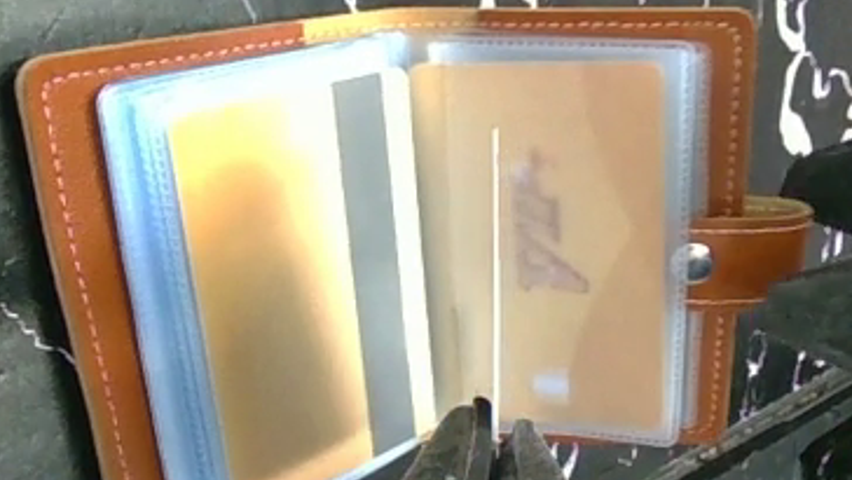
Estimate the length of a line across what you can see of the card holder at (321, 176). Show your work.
Real size ≈ 13.7 cm
Edges: (70, 331), (743, 175)
Size in the image = √((743 − 70)² + (331 − 175)²) = 691 px
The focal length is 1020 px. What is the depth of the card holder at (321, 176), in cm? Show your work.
Depth = focal length × real size / size in the image = 1020 × 13.7 / 691 = 20.2 cm
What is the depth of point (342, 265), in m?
0.210
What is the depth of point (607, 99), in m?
0.207
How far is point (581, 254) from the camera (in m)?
0.222
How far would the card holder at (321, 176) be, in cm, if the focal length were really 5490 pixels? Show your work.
Depth = focal length × real size / size in the image = 5490 × 13.7 / 691 = 108.8 cm
